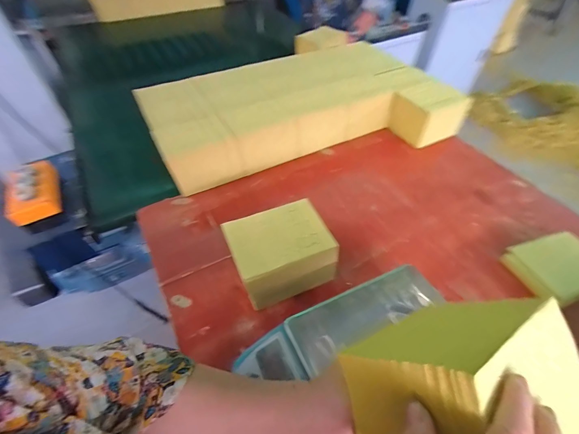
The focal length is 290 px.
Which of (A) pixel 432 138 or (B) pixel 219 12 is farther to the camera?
(B) pixel 219 12

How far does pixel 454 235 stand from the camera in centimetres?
65.0

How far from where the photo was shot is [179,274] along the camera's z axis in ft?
1.849

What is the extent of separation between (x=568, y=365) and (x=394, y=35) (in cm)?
216.3

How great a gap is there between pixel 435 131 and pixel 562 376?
2.344ft

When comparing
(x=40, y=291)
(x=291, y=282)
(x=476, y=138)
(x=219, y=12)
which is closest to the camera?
(x=291, y=282)

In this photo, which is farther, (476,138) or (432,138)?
(476,138)

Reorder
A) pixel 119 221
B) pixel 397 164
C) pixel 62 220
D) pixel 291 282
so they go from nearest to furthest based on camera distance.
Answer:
pixel 291 282 < pixel 62 220 < pixel 119 221 < pixel 397 164

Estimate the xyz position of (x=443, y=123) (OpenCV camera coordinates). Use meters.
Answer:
(0.431, -0.261, 0.821)

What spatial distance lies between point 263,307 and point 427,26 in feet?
7.503

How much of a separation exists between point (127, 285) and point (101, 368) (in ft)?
3.620

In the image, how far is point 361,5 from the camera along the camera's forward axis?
4.201 ft

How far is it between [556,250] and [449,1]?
2.061 m

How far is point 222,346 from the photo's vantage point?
1.588 feet

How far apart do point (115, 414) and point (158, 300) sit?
1.117 metres

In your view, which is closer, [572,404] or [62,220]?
[572,404]

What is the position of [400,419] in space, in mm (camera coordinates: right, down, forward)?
(86, 156, 226)

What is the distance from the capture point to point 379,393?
0.242 meters

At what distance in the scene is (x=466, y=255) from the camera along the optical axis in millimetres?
617

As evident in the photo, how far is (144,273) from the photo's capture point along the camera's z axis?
1249mm

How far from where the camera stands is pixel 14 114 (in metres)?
0.922

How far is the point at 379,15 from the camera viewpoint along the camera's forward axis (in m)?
1.325

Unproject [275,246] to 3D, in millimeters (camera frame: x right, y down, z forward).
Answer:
(-23, 48, 475)
